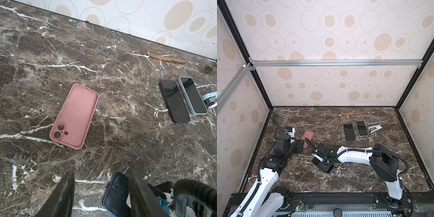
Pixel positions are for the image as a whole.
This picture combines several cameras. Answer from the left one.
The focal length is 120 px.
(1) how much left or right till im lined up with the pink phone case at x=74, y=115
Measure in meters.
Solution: 0.061 m left
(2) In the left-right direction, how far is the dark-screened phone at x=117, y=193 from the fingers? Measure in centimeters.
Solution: 3.5 cm right
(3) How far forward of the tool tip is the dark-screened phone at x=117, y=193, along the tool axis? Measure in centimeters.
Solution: about 9.1 cm
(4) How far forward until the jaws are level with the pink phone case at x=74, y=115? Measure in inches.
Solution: about 7.7 in
